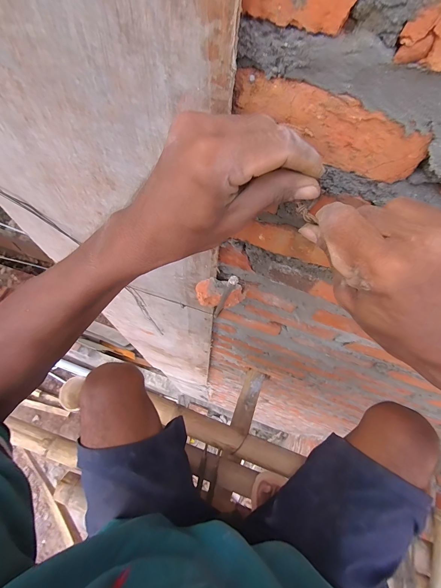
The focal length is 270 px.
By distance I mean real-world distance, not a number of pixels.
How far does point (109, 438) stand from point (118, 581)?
175 mm

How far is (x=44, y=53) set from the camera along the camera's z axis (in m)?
0.171

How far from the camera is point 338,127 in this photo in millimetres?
175

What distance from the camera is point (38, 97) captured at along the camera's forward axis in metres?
0.200

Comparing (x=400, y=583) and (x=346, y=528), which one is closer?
(x=346, y=528)

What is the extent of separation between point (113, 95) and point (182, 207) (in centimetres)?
10.1

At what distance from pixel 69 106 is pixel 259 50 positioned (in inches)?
5.57

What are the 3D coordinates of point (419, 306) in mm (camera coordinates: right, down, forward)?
(107, 7, 145)

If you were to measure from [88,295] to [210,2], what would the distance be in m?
0.188

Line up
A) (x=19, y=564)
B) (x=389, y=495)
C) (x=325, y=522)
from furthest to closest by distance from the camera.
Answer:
(x=325, y=522)
(x=389, y=495)
(x=19, y=564)

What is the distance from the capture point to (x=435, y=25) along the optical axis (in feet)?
0.407

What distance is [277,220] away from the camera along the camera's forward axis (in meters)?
0.263

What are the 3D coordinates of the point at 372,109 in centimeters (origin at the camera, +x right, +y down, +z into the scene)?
(9.1, -11.1, 16.2)

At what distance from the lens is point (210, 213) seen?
162 mm

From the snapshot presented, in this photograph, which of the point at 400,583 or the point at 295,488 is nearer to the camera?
the point at 295,488

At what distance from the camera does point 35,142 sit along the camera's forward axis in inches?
9.51

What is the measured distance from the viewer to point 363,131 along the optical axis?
0.172 m

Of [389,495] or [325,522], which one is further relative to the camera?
[325,522]

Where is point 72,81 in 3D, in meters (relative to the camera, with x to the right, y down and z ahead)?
(-0.100, -0.144, 0.183)

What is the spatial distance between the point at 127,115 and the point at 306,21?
0.126 m

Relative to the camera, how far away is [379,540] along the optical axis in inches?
13.95

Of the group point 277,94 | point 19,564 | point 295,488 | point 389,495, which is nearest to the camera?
point 277,94
